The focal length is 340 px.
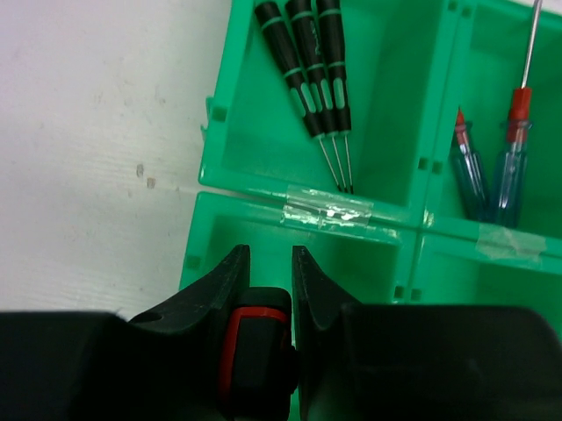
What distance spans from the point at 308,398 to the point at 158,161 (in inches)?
7.67

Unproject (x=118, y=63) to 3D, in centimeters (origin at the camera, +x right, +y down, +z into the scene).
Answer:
(-10.9, -10.1, 22.6)

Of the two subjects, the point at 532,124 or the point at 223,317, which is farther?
the point at 532,124

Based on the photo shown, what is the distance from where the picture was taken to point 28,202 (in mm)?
218

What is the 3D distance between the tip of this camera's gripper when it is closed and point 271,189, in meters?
0.04

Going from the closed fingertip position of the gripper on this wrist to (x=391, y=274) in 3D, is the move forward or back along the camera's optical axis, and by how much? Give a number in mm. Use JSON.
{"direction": "forward", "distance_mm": 35}

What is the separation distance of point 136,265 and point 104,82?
0.406 ft

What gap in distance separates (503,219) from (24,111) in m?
0.34

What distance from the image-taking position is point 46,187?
0.722 ft

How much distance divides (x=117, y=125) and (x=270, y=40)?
0.383 ft

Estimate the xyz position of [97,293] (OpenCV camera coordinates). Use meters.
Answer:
(-0.124, 0.052, 0.227)

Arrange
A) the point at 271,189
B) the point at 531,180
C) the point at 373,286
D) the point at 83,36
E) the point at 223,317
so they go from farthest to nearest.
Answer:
the point at 531,180, the point at 83,36, the point at 373,286, the point at 271,189, the point at 223,317

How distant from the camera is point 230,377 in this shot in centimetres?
8.5

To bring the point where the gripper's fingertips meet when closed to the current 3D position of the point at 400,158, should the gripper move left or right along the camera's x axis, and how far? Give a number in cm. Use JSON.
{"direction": "right", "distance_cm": 7.3}

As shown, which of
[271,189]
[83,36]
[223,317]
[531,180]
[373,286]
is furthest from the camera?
[531,180]

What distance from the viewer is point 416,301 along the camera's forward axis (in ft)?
0.61

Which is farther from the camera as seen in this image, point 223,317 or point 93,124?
point 93,124

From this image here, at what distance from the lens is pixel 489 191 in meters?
0.26

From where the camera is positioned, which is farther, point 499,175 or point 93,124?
point 499,175

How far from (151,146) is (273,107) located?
0.289 feet

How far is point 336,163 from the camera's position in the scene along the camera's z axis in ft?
0.82

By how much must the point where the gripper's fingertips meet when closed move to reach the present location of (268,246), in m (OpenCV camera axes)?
(-0.005, 0.005, 0.094)

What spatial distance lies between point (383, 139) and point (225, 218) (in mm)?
120

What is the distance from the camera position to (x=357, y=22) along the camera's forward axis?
0.25 m

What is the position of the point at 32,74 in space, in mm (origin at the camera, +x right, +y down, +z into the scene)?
(-160, -90, 217)

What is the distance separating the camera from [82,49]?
221mm

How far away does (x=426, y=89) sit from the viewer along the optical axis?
0.607 ft
